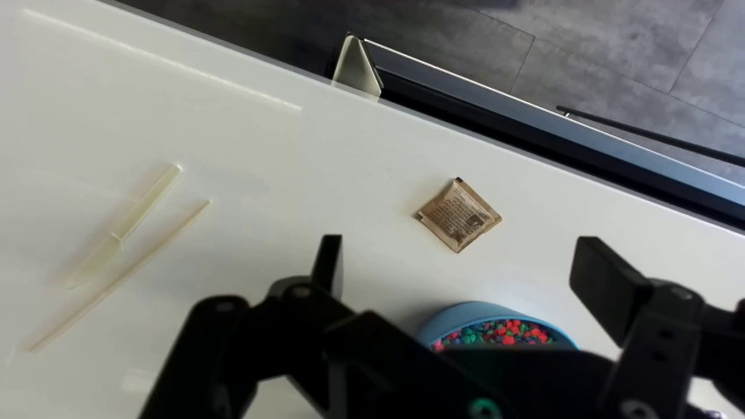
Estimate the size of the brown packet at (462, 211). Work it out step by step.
Actual size ≈ 5.1 cm
Endpoints: (437, 237), (478, 195)
Apparent size = √((478 − 437)² + (237 − 195)²) = 59 px
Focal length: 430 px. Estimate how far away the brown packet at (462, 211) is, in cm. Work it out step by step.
Distance = focal length × actual size / apparent size = 430 × 5.1 / 59 = 37.2 cm
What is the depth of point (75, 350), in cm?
39.3
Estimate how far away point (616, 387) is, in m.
0.07
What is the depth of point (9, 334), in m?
0.38
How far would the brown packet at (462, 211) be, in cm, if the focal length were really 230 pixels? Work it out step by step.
Distance = focal length × actual size / apparent size = 230 × 5.1 / 59 = 19.9 cm
